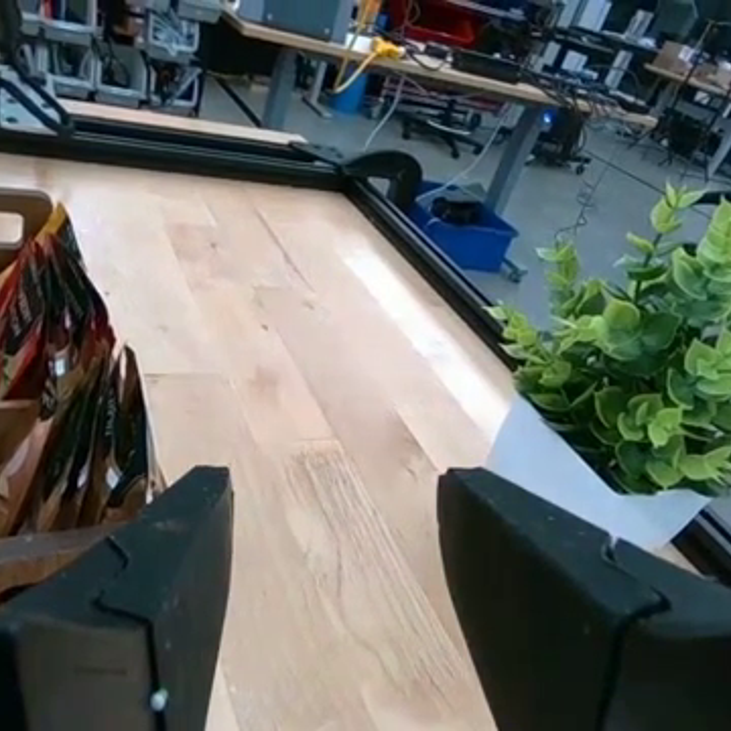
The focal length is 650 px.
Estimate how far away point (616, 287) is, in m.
0.251
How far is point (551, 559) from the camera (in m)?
0.070
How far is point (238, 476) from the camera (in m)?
0.304
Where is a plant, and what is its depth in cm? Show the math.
Position in the image: (654, 368)
Opposite edges: (630, 493), (704, 233)
Apparent size = sqrt((704 - 630)^2 + (493 - 233)^2) = 270 px
Physical size: about 9.9 cm
Distance from the camera = focal length * physical size / apparent size = 650 * 9.9 / 270 = 23.8 cm
